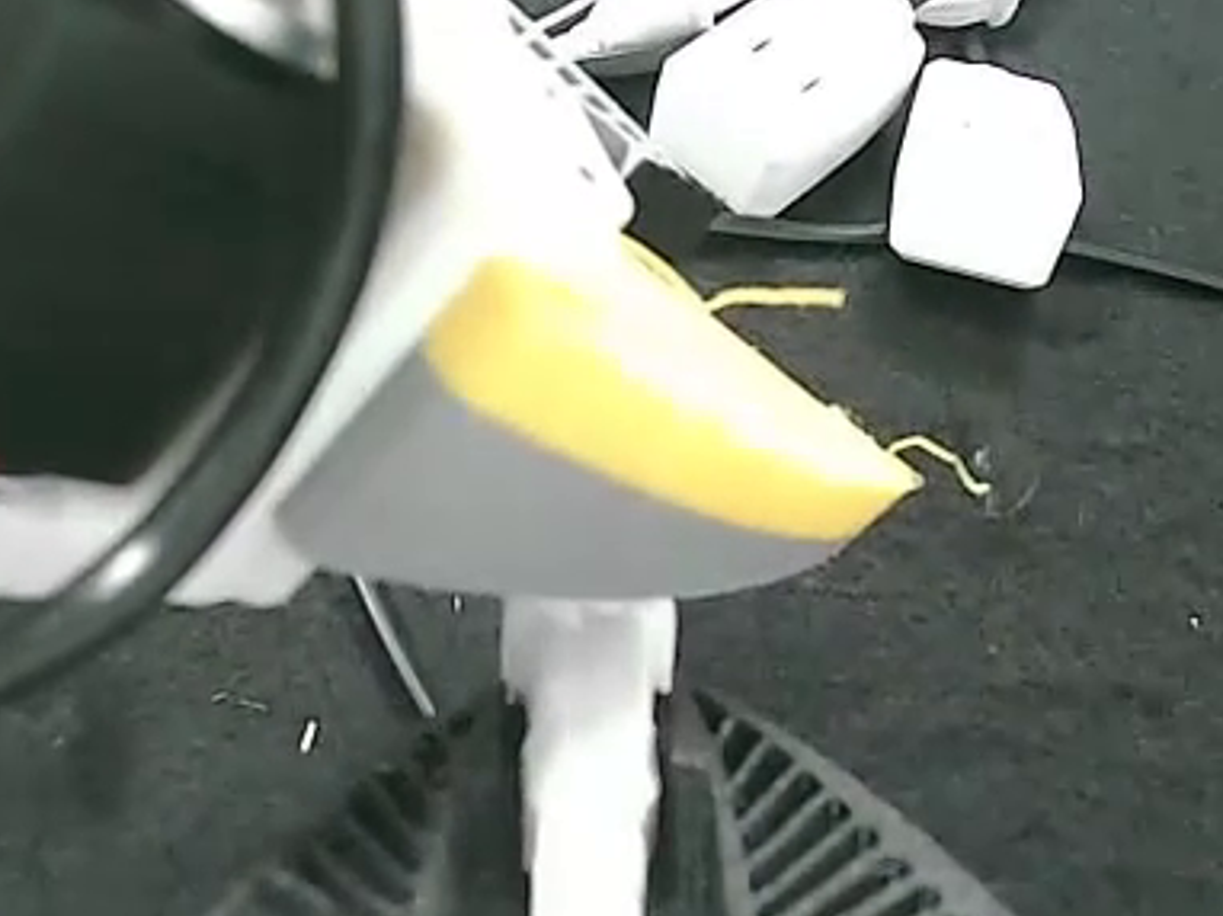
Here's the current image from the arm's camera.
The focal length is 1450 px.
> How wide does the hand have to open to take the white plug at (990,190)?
0.033 meters.
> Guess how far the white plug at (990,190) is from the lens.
0.253 meters.
